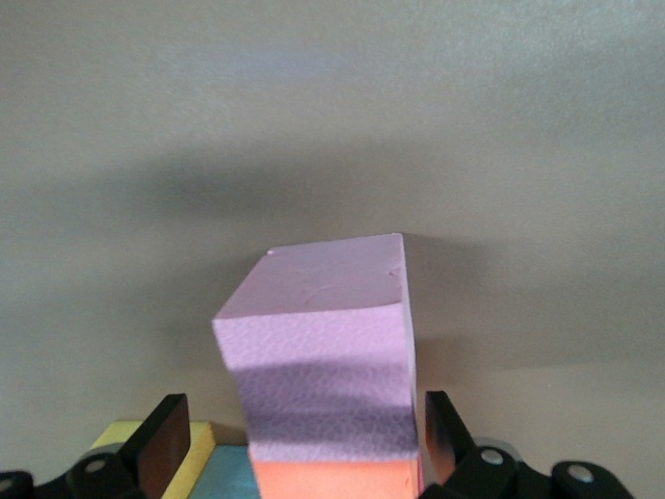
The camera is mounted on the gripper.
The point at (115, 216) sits 0.19 m from the camera.
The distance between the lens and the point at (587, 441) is 0.19 m.
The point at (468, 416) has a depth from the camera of 0.20 m.
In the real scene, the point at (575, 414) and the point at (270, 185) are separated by 0.18 m, point to point.
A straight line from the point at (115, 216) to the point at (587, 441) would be 0.25 m long.
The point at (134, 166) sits 0.18 m from the camera.
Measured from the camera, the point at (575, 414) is 0.19 m away.
